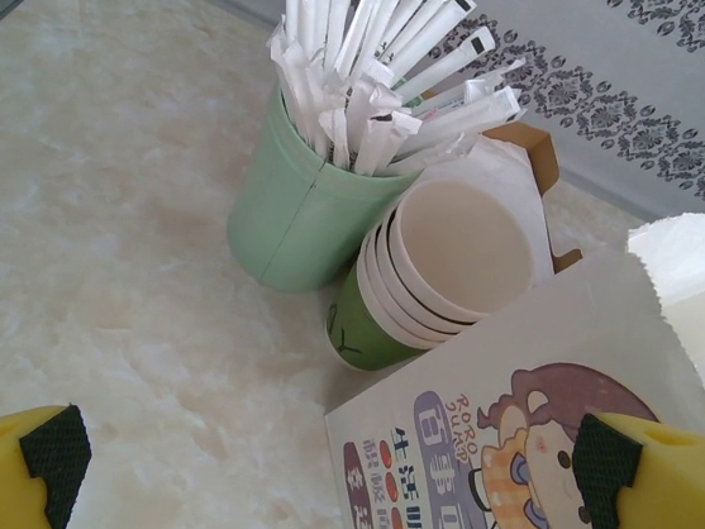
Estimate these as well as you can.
(1) Say the depth of the spot at (x=249, y=520).
Solution: around 31.6 centimetres
(2) Is the spot at (x=171, y=420) nearer to the point the photo was taken from than the spot at (x=599, y=84)?
Solution: yes
(3) what is distance of the spot at (x=579, y=48) to the camera
Solution: around 52.3 centimetres
(4) What distance separates the spot at (x=190, y=134) from the camera?
Solution: around 43.4 centimetres
(5) Okay, how far behind the spot at (x=184, y=366) does the spot at (x=536, y=160) sit?
Solution: around 20.6 centimetres
(6) Checking: how far is the spot at (x=599, y=84) from the spot at (x=536, y=160)?
Solution: around 10.8 centimetres
